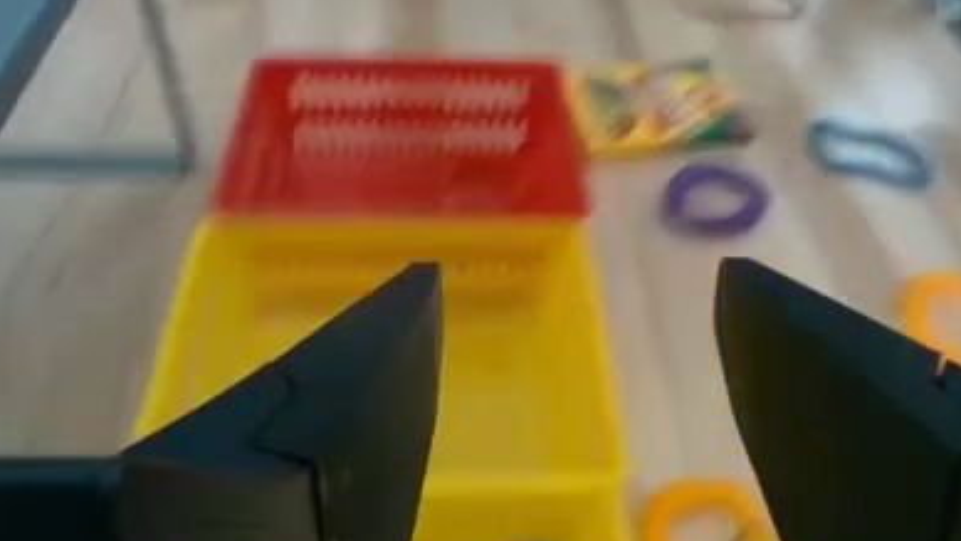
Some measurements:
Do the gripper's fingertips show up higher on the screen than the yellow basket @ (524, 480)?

yes

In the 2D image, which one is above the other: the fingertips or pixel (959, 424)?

the fingertips

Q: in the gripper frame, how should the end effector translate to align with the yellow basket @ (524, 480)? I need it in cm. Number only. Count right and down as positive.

(-0.8, 11.8)

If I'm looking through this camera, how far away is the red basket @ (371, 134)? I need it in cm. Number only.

41.8

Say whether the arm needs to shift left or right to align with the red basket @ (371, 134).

left

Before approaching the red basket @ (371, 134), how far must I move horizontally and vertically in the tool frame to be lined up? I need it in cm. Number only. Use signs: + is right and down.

(-8.7, 7.7)

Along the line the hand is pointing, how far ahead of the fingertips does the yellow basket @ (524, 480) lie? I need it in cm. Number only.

9.6

